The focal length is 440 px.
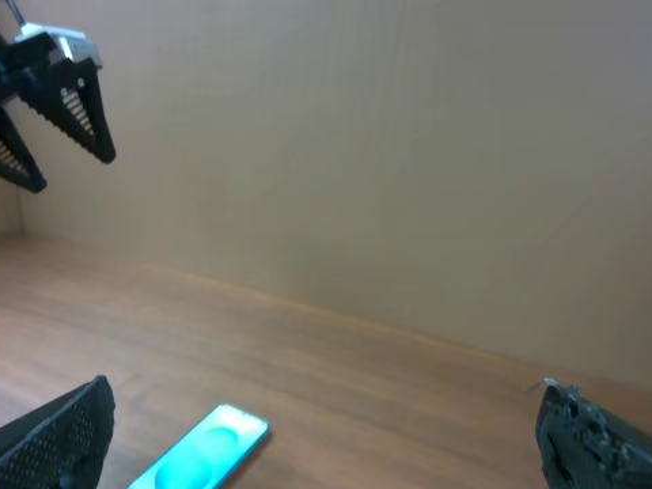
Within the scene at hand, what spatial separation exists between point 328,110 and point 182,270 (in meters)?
0.43

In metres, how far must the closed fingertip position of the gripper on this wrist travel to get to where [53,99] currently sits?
0.33

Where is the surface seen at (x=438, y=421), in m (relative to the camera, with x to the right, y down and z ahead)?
(0.130, 0.205, 0.509)

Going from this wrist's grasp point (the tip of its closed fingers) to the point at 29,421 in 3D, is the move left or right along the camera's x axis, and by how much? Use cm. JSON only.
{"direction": "left", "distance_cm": 4.9}

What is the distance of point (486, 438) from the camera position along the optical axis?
489 mm

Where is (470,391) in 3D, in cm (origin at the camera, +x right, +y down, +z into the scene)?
(18.7, 19.0, 56.6)

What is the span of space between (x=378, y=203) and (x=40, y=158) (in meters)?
0.74

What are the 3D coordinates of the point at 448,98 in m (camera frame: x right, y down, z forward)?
(0.165, -0.196, 0.588)

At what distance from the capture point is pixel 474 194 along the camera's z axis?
2.006ft

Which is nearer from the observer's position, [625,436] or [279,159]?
[625,436]

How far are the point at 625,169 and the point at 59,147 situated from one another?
0.99m

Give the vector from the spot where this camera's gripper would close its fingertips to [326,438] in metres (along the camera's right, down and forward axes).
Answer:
(0.001, 0.173, 0.378)

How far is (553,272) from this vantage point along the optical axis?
1.969 ft

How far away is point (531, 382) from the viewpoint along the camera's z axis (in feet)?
1.95

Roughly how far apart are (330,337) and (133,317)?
30.4 cm

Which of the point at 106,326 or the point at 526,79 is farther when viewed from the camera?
the point at 106,326

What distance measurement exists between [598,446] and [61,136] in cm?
102.7

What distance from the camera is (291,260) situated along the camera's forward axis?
2.487 feet

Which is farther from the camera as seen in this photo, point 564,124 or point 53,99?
point 564,124

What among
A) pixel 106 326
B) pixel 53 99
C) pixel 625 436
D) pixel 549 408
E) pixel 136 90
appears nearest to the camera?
pixel 625 436

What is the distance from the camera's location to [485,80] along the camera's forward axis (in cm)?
56.5

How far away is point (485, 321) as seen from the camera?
658 mm

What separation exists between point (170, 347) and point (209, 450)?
0.21 m

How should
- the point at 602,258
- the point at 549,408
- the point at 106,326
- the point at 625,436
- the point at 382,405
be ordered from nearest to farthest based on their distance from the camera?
1. the point at 625,436
2. the point at 549,408
3. the point at 382,405
4. the point at 602,258
5. the point at 106,326

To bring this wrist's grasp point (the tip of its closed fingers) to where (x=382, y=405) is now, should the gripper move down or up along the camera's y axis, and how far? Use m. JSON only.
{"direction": "down", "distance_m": 0.158}

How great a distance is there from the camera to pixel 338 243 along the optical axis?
71.4 centimetres

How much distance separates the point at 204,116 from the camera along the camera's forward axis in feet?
2.44
